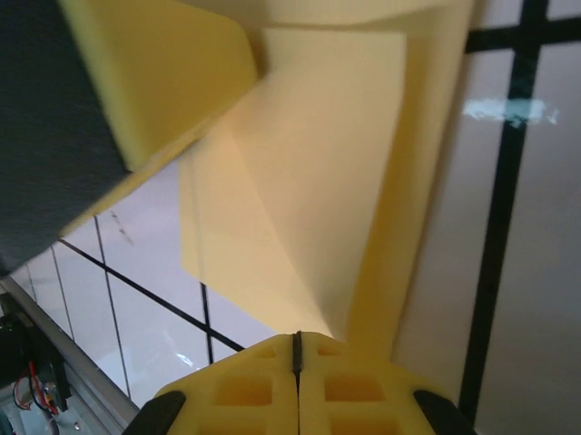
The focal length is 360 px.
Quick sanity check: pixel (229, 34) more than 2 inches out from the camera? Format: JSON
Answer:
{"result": true}
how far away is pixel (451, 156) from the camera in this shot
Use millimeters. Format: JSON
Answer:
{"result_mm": 72}
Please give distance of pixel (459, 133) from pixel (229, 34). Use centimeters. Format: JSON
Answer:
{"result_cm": 5.4}
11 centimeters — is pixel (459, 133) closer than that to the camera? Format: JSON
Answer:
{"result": true}
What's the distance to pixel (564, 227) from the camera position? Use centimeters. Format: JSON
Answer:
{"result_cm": 6.2}
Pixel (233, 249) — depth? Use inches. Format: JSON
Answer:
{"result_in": 4.9}
